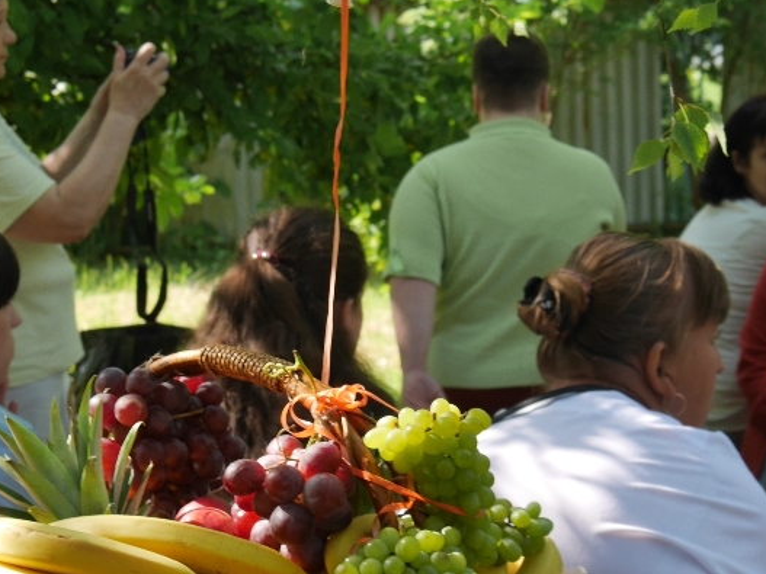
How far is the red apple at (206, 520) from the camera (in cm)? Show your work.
Edges: (176, 514), (237, 529)
True size ~ 5.6 cm
Size in pixels = sqrt((237 - 176)**2 + (529 - 514)**2) = 63 px
Focal length ~ 1710 px
Depth = focal length * true size / size in pixels = 1710 * 5.6 / 63 = 152.0 cm
